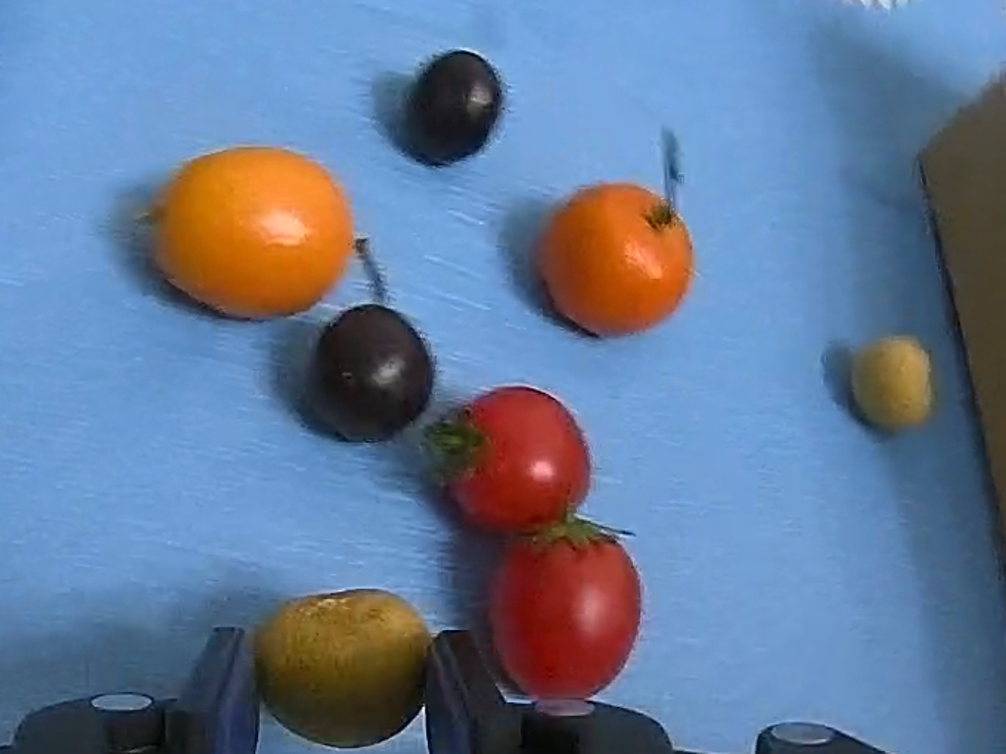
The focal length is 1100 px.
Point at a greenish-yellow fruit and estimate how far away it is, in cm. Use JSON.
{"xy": [344, 666], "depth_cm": 14.6}
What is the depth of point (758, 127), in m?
0.34
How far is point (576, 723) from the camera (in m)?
0.10
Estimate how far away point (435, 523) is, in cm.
22.8
